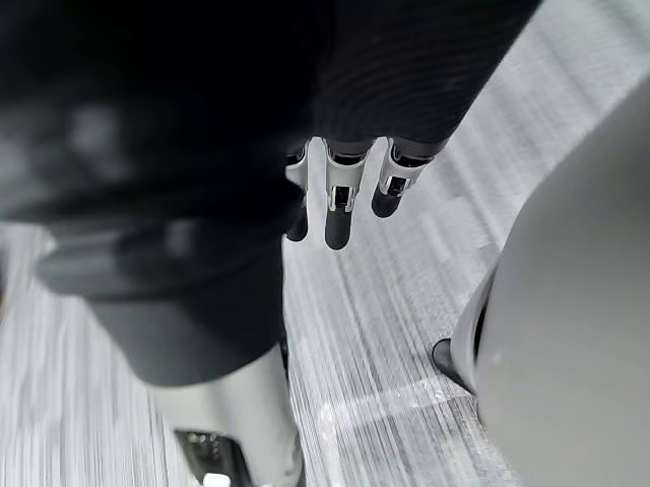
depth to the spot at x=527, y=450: 14 centimeters
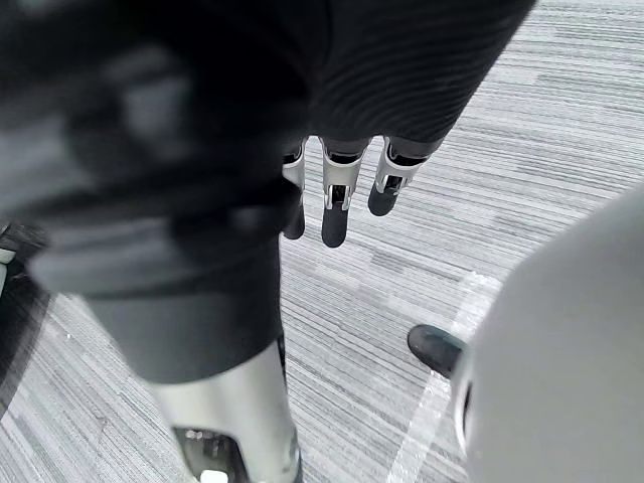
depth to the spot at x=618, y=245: 14 centimeters
